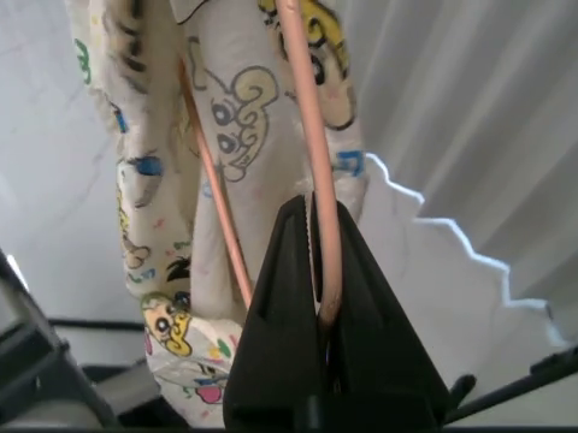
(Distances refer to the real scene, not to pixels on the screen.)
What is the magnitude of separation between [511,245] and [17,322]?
54.12 inches

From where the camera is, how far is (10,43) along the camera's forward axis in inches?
68.88

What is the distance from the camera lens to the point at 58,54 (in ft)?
5.724

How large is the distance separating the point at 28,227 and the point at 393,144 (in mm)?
1307

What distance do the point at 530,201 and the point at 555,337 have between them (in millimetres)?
453

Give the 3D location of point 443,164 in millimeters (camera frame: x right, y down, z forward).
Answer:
(528, -181, 1361)

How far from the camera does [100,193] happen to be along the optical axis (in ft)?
4.381

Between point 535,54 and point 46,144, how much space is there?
161.3cm

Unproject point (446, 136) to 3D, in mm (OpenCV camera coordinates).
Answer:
(518, -267, 1312)

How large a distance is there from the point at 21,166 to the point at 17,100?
389 millimetres

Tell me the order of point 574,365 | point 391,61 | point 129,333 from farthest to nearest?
point 391,61, point 129,333, point 574,365

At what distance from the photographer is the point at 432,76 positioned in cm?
125.1

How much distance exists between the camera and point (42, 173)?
53.10 inches

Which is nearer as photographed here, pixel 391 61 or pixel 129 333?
pixel 129 333

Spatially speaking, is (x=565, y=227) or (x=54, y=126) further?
(x=54, y=126)

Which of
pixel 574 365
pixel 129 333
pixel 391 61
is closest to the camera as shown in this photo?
pixel 574 365

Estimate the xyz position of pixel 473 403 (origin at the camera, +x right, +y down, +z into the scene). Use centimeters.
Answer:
(38.1, 38.8, 81.4)

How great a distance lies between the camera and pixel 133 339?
1.057 metres

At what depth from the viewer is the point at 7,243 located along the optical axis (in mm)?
1170

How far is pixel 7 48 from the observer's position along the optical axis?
172.5 cm

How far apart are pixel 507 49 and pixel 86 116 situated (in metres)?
1.496

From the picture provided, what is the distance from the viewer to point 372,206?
1.480 meters
